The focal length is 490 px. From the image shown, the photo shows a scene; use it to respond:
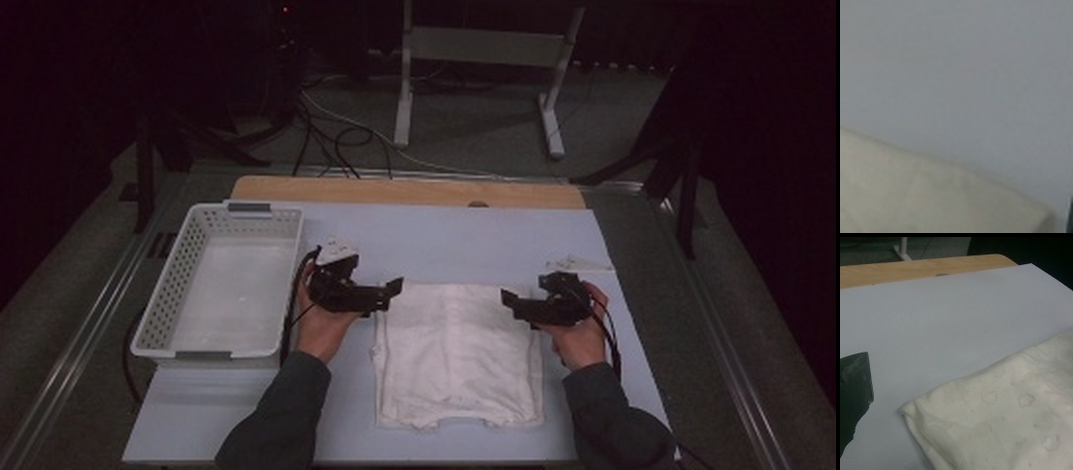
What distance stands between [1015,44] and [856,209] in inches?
3.95

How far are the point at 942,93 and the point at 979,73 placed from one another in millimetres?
18

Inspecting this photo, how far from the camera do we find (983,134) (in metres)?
0.194

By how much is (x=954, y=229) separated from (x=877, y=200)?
0.028m

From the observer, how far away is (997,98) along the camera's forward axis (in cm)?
20.5

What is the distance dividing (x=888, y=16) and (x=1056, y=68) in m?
0.075

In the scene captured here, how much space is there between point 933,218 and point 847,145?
4.2cm

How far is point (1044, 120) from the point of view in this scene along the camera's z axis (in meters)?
0.200

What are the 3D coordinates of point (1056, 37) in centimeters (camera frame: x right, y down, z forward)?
(3.9, -3.3, 22.6)

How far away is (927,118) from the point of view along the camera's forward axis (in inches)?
7.73

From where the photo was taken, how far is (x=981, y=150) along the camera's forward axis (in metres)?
0.190

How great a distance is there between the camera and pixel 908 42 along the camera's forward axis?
0.220 metres

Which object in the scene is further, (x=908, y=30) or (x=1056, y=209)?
(x=908, y=30)

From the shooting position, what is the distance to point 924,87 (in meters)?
0.206

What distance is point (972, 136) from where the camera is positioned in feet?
0.634

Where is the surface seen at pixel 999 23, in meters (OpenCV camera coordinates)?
(0.017, -0.040, 0.229)

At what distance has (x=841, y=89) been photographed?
7.95 inches

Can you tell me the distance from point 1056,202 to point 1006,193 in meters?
0.016

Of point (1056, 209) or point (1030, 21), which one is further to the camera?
point (1030, 21)

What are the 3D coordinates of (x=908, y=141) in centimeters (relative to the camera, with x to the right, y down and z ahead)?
(-1.8, 0.9, 18.9)
